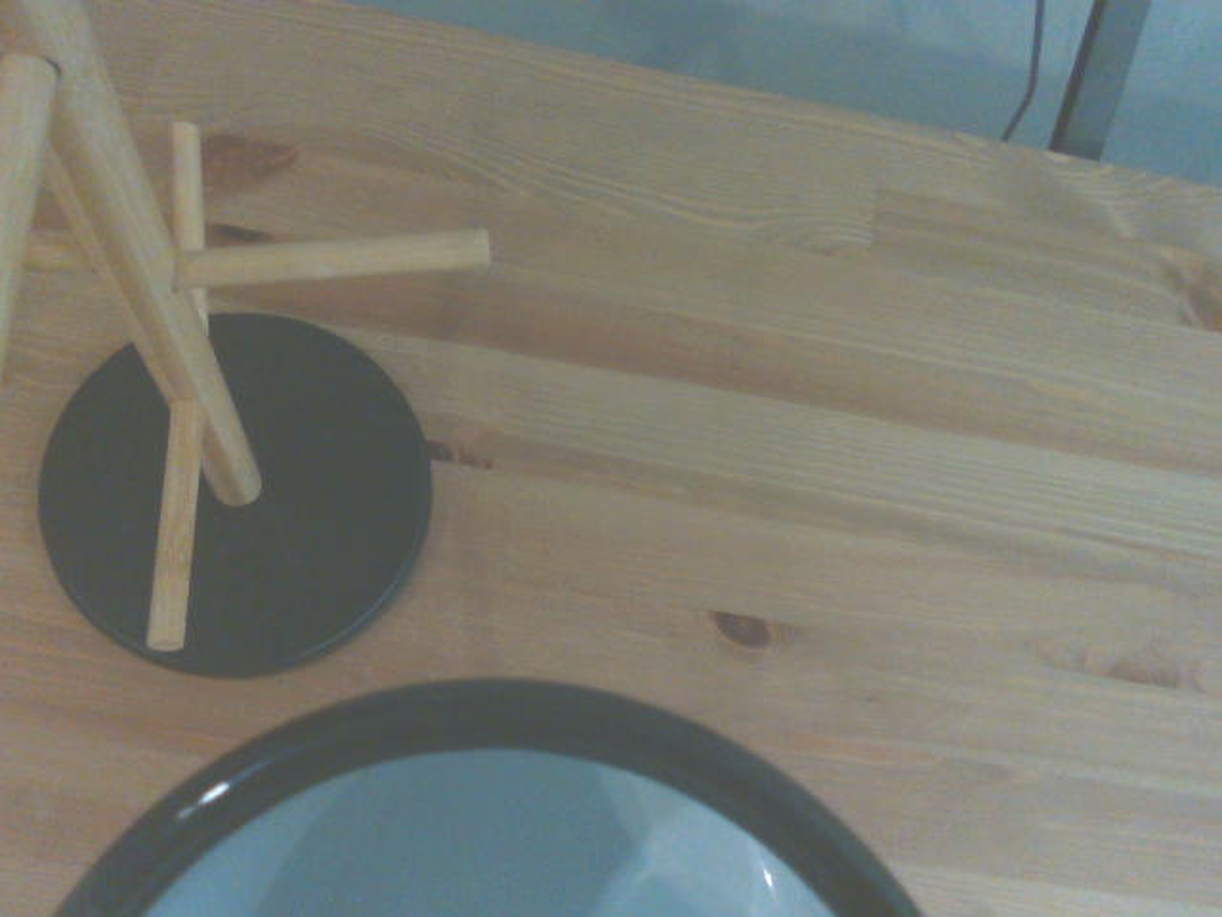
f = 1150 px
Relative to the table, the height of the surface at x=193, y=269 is 21 centimetres.
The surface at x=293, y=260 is 22 centimetres above the table.
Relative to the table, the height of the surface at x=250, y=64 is 0 centimetres.
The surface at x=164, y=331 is 19 centimetres above the table.
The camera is 49 centimetres above the table.
